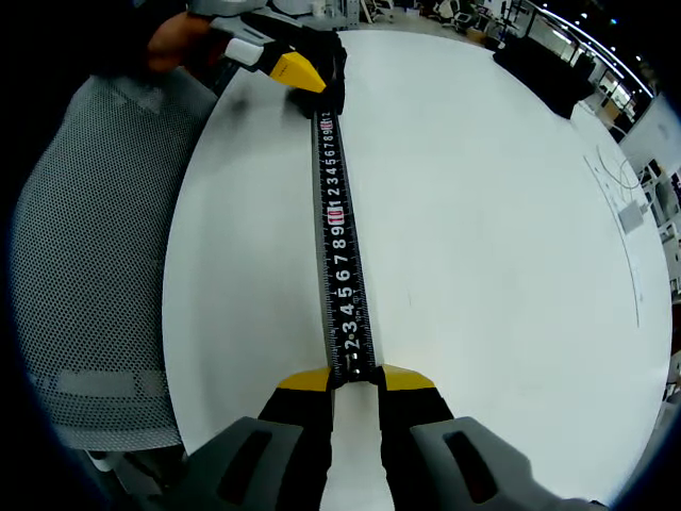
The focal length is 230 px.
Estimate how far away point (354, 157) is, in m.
0.173
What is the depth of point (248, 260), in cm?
14.9
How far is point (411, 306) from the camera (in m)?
0.135
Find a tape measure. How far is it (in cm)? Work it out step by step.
Position in the image: (344, 297)
Endpoints: (319, 250), (358, 244)
Size in the image = √((358 − 319)² + (250 − 244)²) = 39 px
Real size ≈ 2.4 cm
Distance from the camera = focal length × real size ÷ size in the image = 230 × 2.4 ÷ 39 = 14.2 cm
